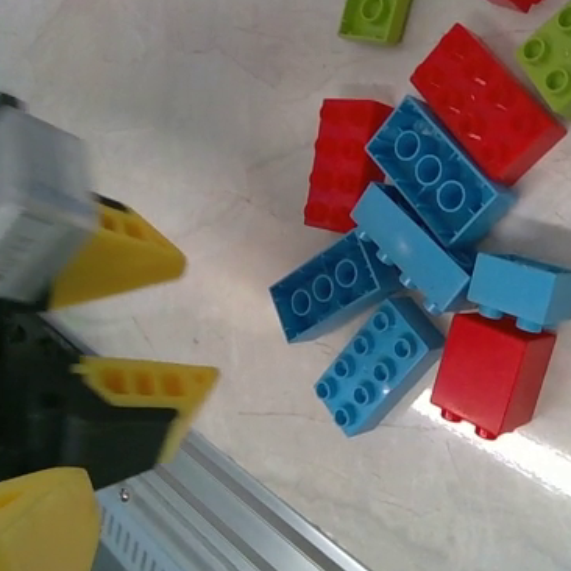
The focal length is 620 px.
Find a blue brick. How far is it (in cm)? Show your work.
Pixel: (378, 365)
Edges: (349, 342), (407, 392)
Size in the image = √((407 − 349)² + (392 − 342)²) = 77 px
Real size ≈ 3.5 cm
Depth = focal length × real size ÷ size in the image = 620 × 3.5 ÷ 77 = 28.2 cm
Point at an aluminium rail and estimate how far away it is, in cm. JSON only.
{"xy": [261, 545], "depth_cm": 35.1}
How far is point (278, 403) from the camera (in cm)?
34.4
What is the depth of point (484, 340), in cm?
23.3
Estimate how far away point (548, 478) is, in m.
0.25
